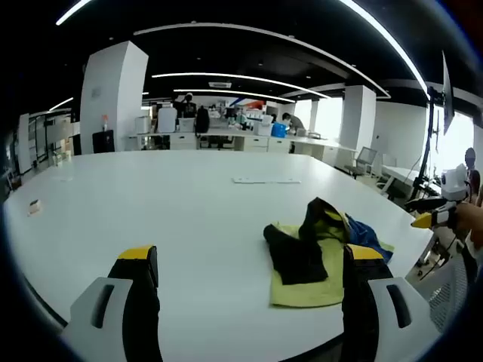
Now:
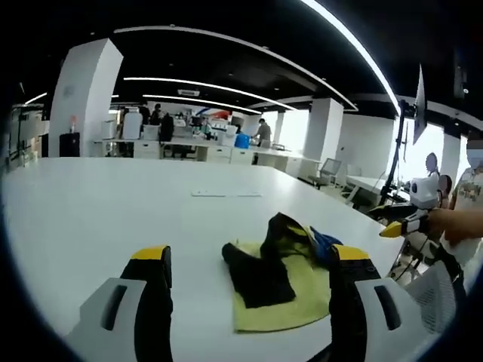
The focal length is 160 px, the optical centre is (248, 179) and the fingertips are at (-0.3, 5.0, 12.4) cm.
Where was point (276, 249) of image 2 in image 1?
[314, 231]
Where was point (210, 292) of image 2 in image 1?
[250, 269]
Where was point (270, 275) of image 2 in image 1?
[306, 255]
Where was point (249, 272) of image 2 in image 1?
[288, 252]
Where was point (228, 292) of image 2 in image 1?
[267, 269]
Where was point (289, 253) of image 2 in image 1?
[324, 236]
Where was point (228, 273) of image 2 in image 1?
[268, 252]
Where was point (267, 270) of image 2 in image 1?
[304, 250]
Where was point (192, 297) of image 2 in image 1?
[233, 274]
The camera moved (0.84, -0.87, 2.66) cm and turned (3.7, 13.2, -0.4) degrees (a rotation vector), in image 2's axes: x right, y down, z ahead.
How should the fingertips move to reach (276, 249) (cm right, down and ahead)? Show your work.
Same point in image 1: (314, 231)
Lens distortion: small
With the camera's turn undone = (314, 231) rotated by (-3.7, -13.2, 0.4) degrees = (275, 239)
Disparity in y = 239 − 249 = -10 px
Pixels from centre = 239 − 179 = 60 px
Depth = (focal length × move down − pixels from centre × move ahead) / disparity = (160 × (-0.87) − 60 × 2.66) / (-10) = (-139.2 − 159.6) / (-10) = -298.8 / (-10) = 29.9 cm
Right of the camera ≈ 5.6 cm
Down from the camera ≈ 14.0 cm
From the fingertips = (right, down, depth) − fingertips = (5.6, 14.0, 29.9) − (-0.3, 5.0, 12.4) = (5.9, 9.0, 17.5) cm
Is that point where the fingertips would close? no
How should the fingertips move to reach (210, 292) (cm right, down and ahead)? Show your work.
Same point in image 1: (250, 269)
Lens distortion: too large to triangulate
Depth by eye ≈ 20.7 cm
Right of the camera ≈ -6.1 cm
Down from the camera ≈ 18.2 cm
From the fingertips = (right, down, depth) − fingertips = (-6.1, 18.2, 20.7) − (-0.3, 5.0, 12.4) = (-5.8, 13.2, 8.3) cm
Is that point where the fingertips would close? no
